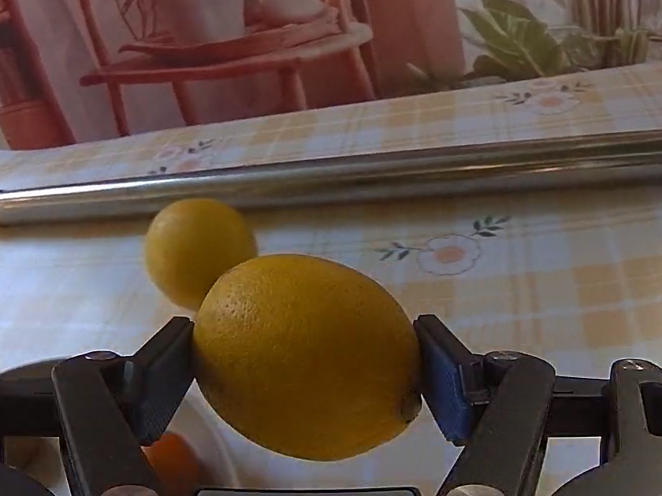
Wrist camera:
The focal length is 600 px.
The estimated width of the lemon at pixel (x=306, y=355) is 0.050 m.
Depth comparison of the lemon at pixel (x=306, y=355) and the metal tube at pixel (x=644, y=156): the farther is the metal tube.
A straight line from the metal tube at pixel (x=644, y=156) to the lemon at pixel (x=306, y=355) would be 0.235 m long.
